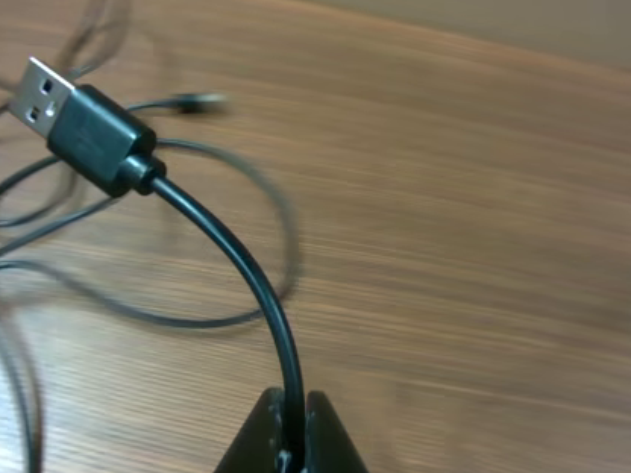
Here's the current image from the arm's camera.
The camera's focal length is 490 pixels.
- between pixel (x=85, y=411) and pixel (x=301, y=84) which is further from camera
- Pixel (x=301, y=84)
- Where along the depth axis is pixel (x=44, y=267), counting from the camera? No need to be exact.
- Approx. 234 millimetres
- Please report the distance between the lens and pixel (x=6, y=358). No need to be exact.
- Approx. 208 millimetres
- is pixel (x=308, y=302) closer than 460 millimetres to the camera
Yes or no?
- Yes
- Looking at this photo, would you say pixel (x=298, y=56) is nearer to the camera than pixel (x=566, y=293)? Yes or no?
- No
- Find the distance between pixel (x=301, y=84) and pixel (x=298, y=56). No need to be exact.
- Approx. 29 millimetres
